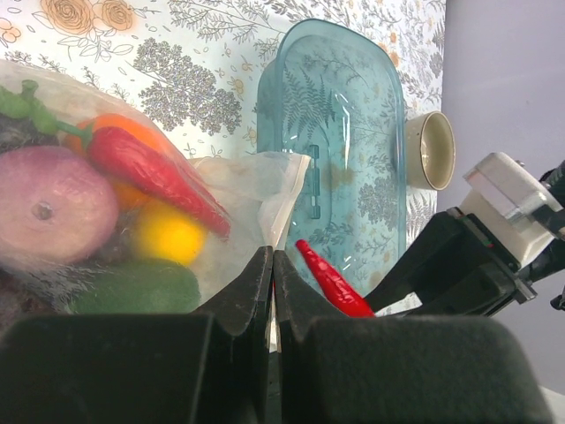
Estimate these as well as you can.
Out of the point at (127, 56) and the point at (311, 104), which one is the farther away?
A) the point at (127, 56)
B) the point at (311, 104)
B
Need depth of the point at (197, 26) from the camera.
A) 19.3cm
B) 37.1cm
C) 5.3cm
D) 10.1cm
B
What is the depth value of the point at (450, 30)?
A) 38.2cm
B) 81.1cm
B
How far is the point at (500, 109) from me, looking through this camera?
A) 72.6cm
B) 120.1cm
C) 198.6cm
A
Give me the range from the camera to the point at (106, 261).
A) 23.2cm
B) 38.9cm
A
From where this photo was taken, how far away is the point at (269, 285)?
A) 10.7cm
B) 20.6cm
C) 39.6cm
A
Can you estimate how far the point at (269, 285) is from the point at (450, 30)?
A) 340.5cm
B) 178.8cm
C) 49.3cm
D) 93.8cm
D
